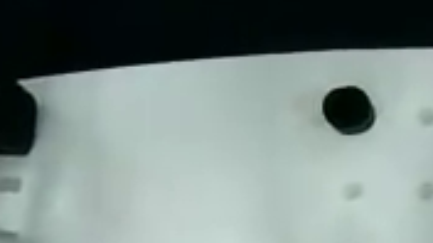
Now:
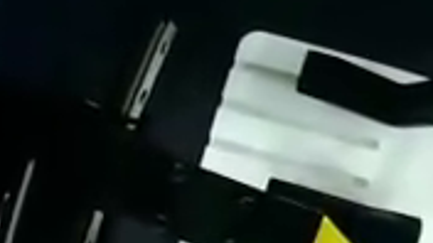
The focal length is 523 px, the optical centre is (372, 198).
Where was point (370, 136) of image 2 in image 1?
[10, 174]
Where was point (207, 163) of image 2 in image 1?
out of view
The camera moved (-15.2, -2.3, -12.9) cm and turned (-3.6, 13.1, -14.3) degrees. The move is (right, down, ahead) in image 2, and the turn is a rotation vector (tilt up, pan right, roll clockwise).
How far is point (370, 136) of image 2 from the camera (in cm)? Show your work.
Match in image 1: (10, 174)
Lens distortion: too large to triangulate
Depth by eye ≈ 24.9 cm
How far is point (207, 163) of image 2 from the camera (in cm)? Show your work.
Match in image 1: out of view, so can't triangulate
Depth by eye ≈ 24.1 cm
